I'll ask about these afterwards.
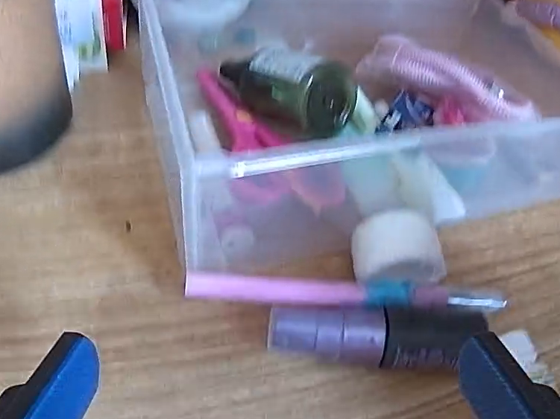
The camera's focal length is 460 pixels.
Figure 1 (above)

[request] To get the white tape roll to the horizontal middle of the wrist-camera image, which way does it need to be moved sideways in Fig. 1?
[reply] left
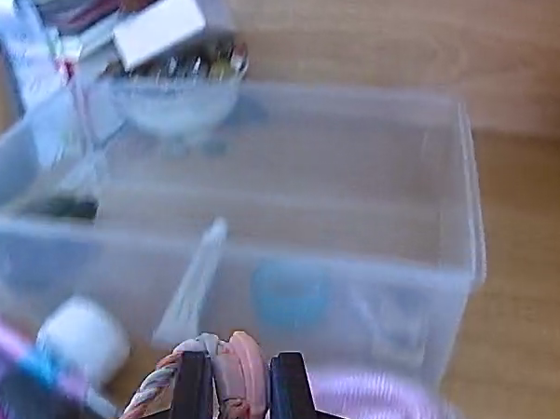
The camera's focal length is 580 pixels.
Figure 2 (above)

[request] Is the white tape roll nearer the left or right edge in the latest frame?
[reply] left
